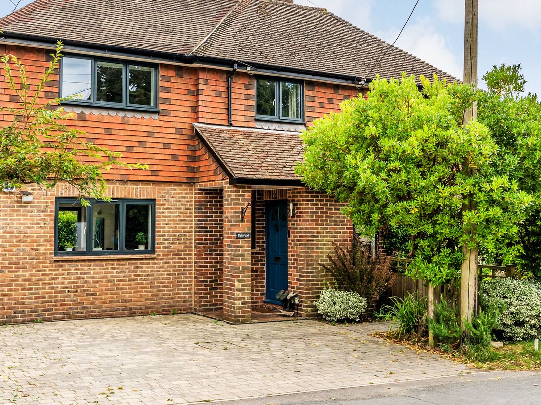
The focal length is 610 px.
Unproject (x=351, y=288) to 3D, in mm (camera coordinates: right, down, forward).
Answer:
(1698, 1802, 13027)

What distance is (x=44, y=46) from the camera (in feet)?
39.0

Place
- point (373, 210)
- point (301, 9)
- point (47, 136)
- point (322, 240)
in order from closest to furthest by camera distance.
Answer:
1. point (47, 136)
2. point (373, 210)
3. point (322, 240)
4. point (301, 9)

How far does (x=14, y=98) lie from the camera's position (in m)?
11.9

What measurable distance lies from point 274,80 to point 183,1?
166 inches

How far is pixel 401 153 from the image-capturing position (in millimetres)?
9364

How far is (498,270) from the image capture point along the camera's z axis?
12.3 m

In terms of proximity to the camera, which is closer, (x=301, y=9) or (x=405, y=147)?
(x=405, y=147)

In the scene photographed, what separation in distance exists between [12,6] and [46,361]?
16.3 ft

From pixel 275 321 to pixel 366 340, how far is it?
232 centimetres

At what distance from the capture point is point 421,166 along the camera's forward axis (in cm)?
962

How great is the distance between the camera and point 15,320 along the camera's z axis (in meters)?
11.7

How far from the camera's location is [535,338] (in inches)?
411

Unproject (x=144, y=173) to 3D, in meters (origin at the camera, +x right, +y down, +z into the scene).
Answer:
(-2.71, -0.63, 13.03)

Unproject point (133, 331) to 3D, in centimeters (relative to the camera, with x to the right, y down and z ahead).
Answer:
(-256, 240, 1129)

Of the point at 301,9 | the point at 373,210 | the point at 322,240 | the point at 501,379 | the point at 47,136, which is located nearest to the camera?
the point at 47,136

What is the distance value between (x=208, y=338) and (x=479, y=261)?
5.84m

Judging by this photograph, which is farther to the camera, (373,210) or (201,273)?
(201,273)

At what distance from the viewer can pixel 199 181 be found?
534 inches

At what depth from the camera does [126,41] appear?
12.9 meters

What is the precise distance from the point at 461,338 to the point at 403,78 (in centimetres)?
432

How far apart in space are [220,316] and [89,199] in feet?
12.1

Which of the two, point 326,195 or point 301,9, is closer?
point 326,195
